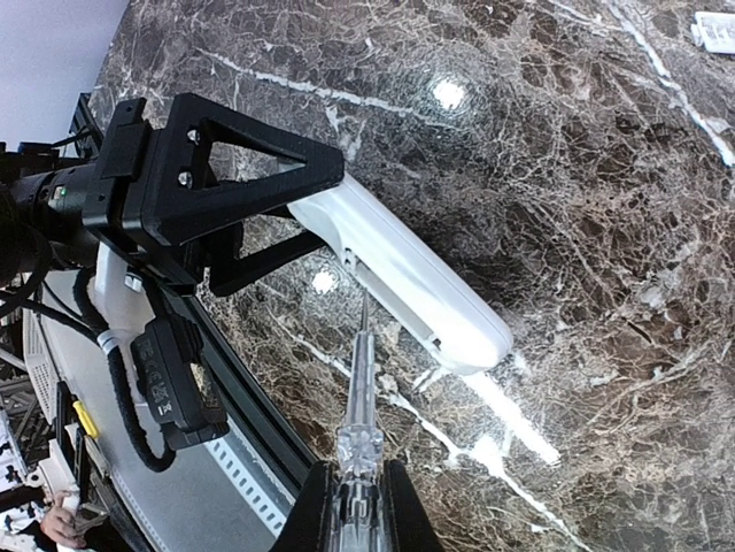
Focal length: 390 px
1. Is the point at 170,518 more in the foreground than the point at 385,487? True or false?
False
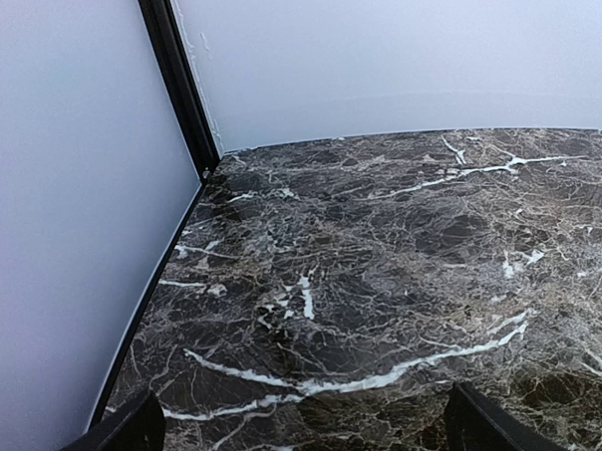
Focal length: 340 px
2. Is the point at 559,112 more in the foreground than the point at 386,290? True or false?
False
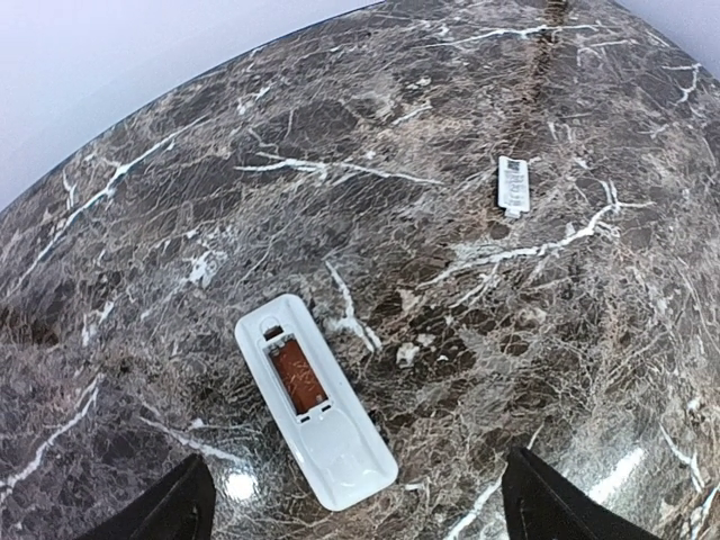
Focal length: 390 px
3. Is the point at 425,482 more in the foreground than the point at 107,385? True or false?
True
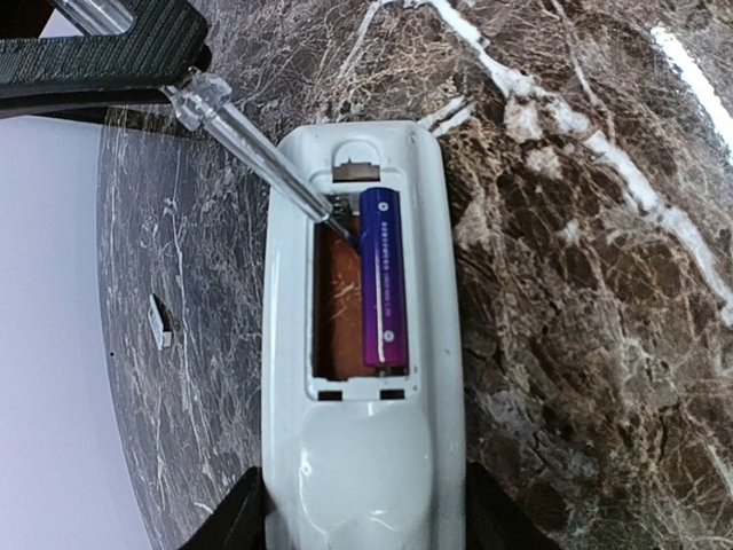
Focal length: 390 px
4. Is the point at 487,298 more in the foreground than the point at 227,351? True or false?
True
